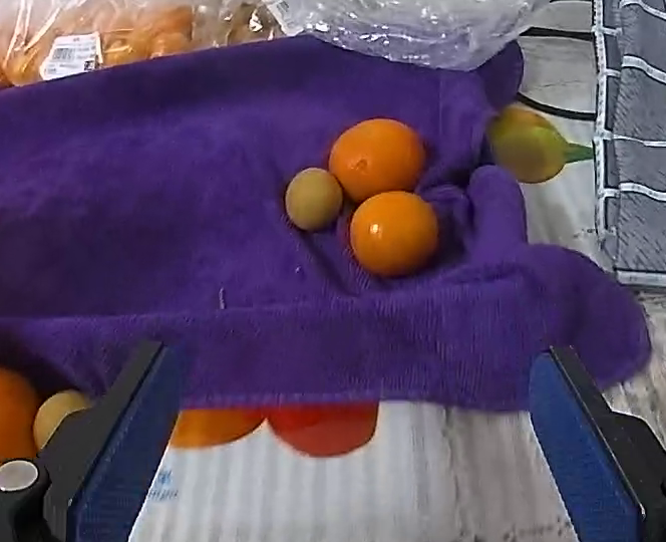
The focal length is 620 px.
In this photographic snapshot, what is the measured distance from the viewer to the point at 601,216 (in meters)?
0.223

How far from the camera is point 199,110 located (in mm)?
349

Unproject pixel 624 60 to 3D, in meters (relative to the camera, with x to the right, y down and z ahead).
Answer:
(0.139, -0.097, 0.258)

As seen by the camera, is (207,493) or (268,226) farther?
(268,226)

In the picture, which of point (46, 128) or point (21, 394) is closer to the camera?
point (21, 394)

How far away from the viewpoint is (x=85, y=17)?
0.418 m

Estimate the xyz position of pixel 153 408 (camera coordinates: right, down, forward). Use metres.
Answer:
(-0.030, 0.024, 0.100)

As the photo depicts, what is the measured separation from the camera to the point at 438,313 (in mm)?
183

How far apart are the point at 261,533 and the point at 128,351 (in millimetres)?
73

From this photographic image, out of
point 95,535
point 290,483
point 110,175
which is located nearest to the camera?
point 95,535

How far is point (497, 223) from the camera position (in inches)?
8.14

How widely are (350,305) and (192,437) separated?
0.246 ft

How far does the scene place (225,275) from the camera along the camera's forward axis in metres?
0.252

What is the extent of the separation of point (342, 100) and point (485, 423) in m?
0.201

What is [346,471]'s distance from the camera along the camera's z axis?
18.9 cm

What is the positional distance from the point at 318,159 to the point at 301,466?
6.15 inches

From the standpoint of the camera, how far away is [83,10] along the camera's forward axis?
1.372 feet
